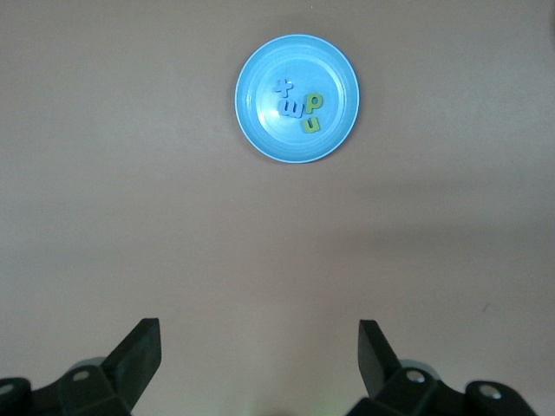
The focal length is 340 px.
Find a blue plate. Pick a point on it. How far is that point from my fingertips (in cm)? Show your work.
Where the fingertips would meet: pixel (259, 338), depth ≈ 16.4 cm
Blue plate: pixel (261, 121), depth ≈ 56.2 cm
Ahead = object depth − fingertip depth = 56.2 − 16.4 = 39.8 cm
Right of the fingertips ≈ -2.1 cm
Down from the fingertips ≈ -21.3 cm
Straight-line distance = √(ahead² + right² + down²) = √(39.8² + (-2.1)² + (-21.3)²) = 45.2 cm
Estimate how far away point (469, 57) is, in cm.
53.0
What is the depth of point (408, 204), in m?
0.579
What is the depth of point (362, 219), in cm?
58.9
